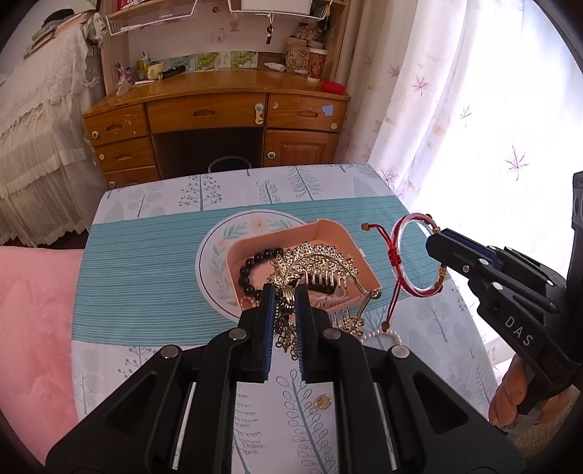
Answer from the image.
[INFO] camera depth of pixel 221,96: 28.6 inches.
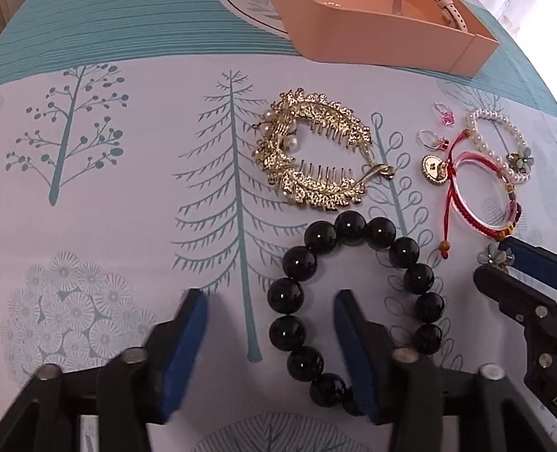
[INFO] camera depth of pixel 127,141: 5.9 inches.
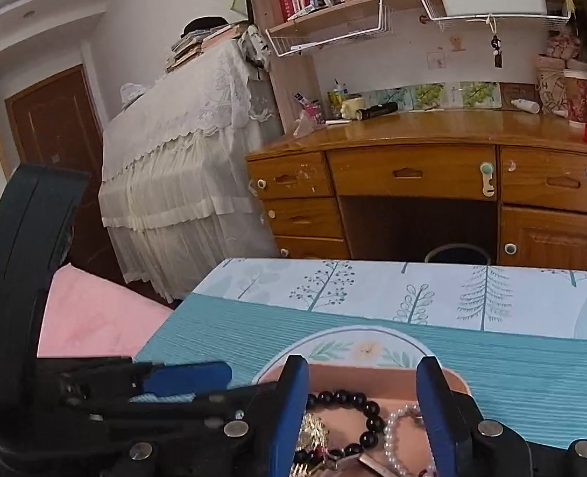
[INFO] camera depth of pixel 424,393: 3.6 inches.
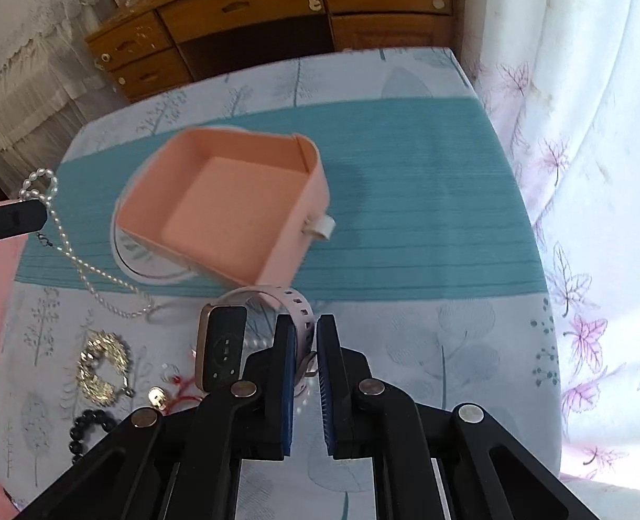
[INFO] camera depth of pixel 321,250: 9.8 inches.
